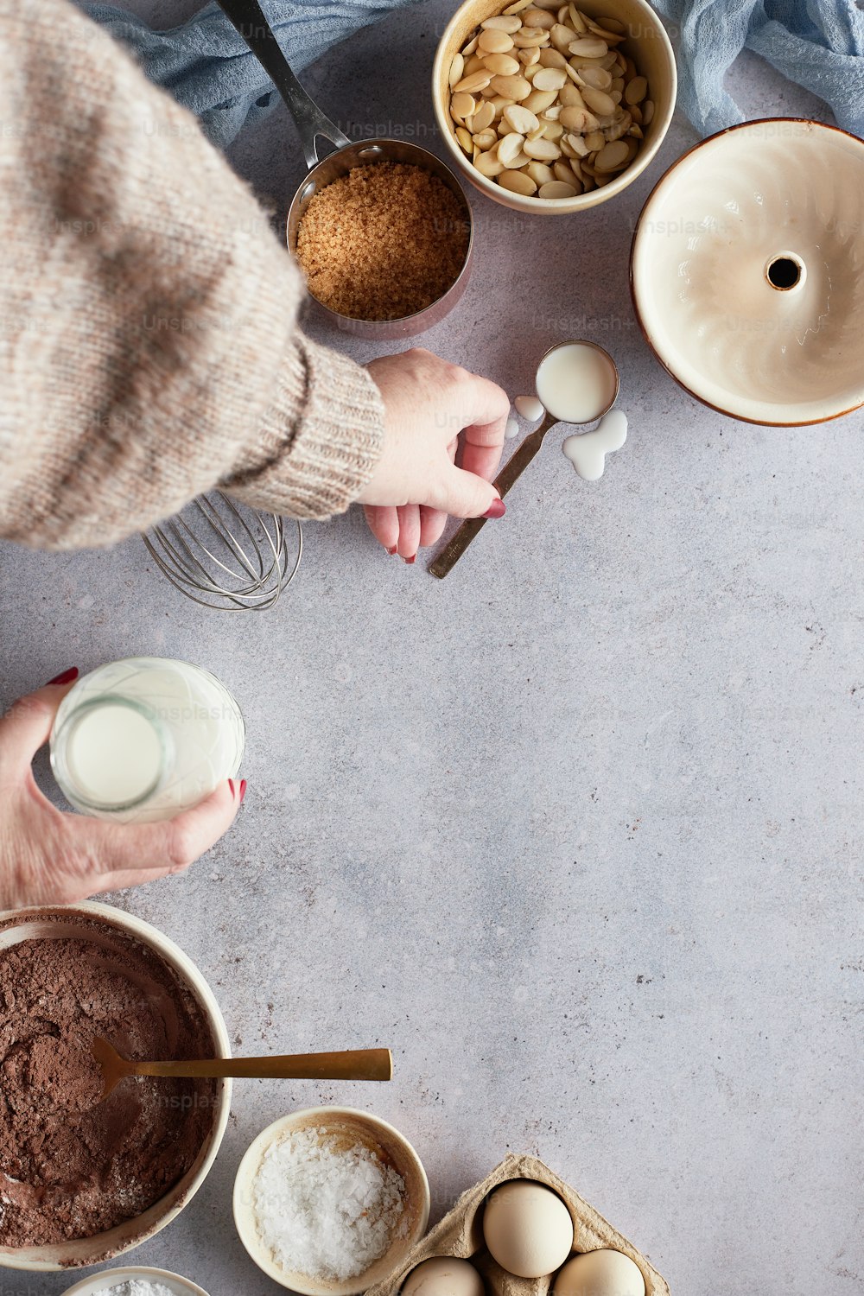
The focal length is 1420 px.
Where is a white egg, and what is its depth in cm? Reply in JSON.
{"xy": [527, 1229], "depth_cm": 64.2}
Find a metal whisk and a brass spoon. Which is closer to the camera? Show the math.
Metal whisk: pixel (225, 554), depth ≈ 71.4 cm
Brass spoon: pixel (250, 1065), depth ≈ 64.2 cm
Comparison: 64.2 < 71.4
Closer: brass spoon
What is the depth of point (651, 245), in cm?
66.2
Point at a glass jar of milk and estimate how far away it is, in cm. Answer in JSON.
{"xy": [144, 740], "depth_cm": 62.4}
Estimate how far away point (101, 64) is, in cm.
42.4
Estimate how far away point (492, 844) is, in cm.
70.2
